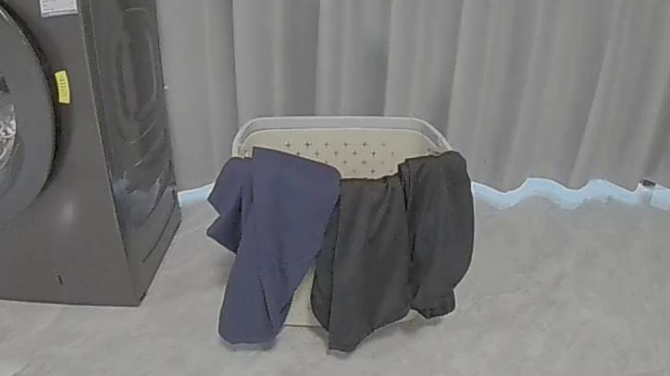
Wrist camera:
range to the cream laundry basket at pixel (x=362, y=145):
101.0 centimetres
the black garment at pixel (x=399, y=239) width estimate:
27.6 centimetres
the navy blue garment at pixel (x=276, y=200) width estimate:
18.6 centimetres
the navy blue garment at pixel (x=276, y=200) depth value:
76.1 centimetres
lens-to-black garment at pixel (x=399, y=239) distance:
78.9 centimetres
